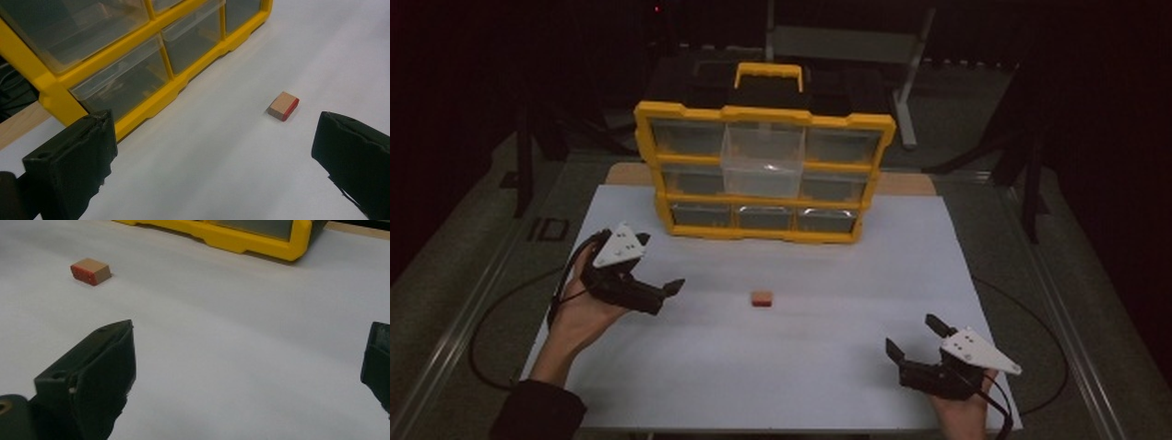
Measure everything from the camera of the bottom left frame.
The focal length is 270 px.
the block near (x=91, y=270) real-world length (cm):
4.2
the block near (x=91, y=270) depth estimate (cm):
28.5
